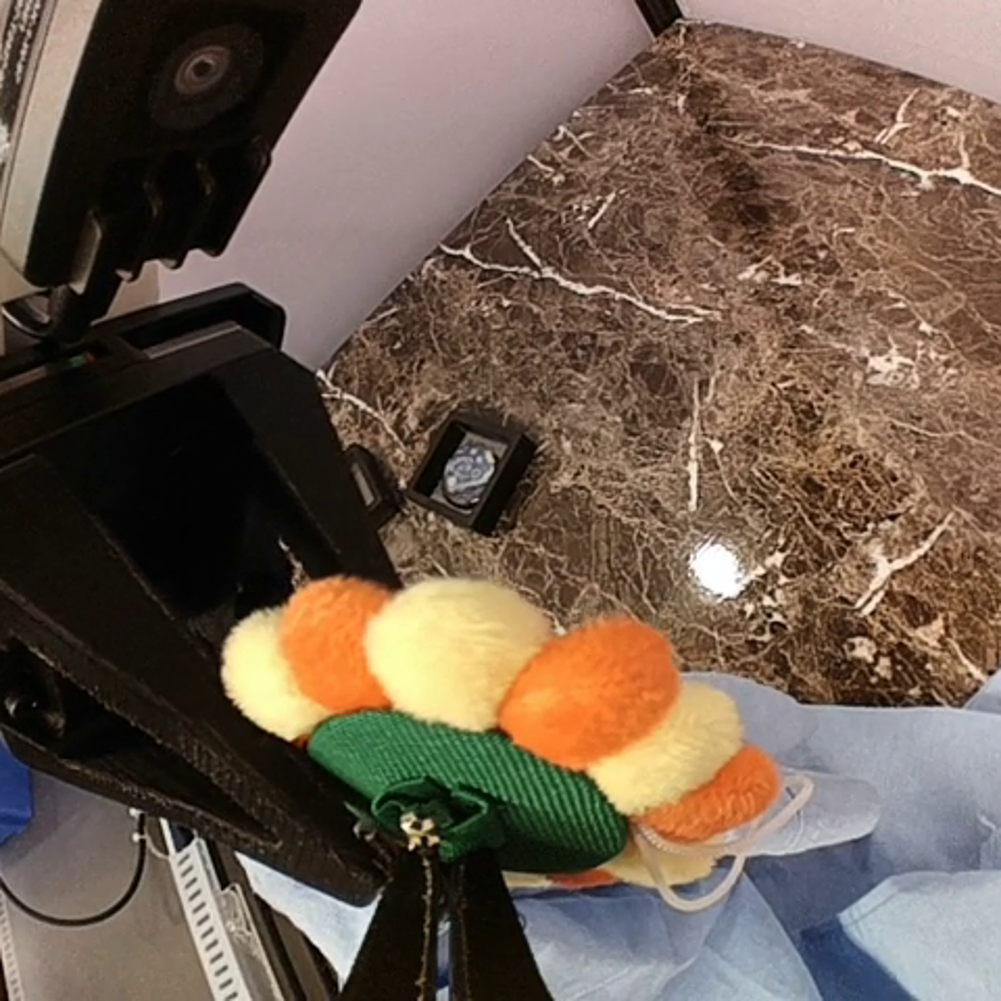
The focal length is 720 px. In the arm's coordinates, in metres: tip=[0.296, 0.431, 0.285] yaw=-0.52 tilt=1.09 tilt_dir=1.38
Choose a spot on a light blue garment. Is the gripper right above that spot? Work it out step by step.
Light blue garment: at (924, 881)
Going straight down, the gripper lands at: (744, 864)
Offset right in the picture ≈ 0.078 m
Offset up in the picture ≈ -0.020 m
Picture right, in the arm's axes = (cos(yaw), sin(yaw)) = (cos(-0.52), sin(-0.52)) = (0.868, -0.497)
Picture up, in the arm's axes = (-sin(yaw), cos(yaw)) = (0.497, 0.868)
Move = offset right × picture right + offset up × picture up = 0.078 × (0.868, -0.497) + (-0.020) × (0.497, 0.868) = (0.058, -0.056) m
Target = tip + move = (0.296, 0.431) + (0.058, -0.056) = (0.354, 0.375) m
Distance to move = √(0.058² + (-0.056)²) = 0.081 m
Lined up (within 0.02 m)? 0.081 ≥ 0.02, so no
